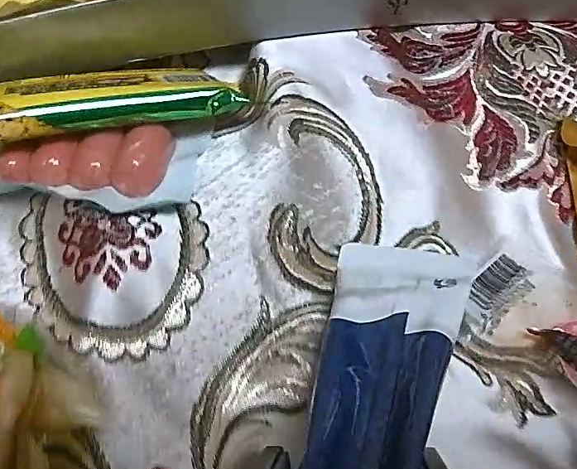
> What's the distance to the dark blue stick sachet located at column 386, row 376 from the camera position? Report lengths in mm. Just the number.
152
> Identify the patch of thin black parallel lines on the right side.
A barcode
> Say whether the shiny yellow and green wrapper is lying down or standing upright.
The yellow and green wrapper is lying down.
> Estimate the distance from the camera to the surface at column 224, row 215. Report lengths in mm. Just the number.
193
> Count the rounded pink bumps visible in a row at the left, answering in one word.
Four
